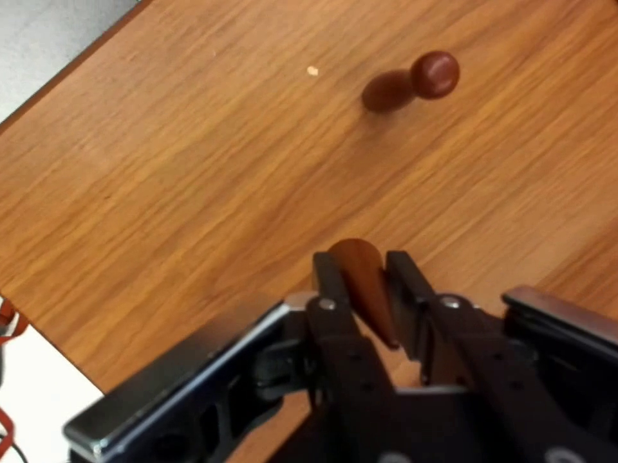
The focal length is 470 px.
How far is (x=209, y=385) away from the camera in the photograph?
0.095m

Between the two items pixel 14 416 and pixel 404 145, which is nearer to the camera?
pixel 404 145

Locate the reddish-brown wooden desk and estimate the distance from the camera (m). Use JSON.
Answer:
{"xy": [132, 193], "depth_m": 0.218}

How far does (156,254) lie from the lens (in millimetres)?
224

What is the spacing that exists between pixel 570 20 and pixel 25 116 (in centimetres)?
25.7

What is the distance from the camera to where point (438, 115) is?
23.1 centimetres

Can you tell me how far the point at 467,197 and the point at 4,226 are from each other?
8.73 inches

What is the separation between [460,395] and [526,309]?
3.9 centimetres

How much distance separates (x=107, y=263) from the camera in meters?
0.222

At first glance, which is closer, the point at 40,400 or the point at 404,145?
the point at 404,145

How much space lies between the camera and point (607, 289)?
25.9cm

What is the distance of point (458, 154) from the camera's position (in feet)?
0.774

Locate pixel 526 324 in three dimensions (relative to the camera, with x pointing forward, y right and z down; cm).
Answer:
(12.0, 5.4, 2.3)

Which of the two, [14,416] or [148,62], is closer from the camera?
[148,62]

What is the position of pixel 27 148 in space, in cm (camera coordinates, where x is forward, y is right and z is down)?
(20.8, -12.7, -3.7)

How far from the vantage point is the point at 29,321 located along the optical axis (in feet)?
0.726

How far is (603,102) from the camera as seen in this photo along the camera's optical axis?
24.1cm

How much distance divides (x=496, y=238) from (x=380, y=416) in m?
0.188
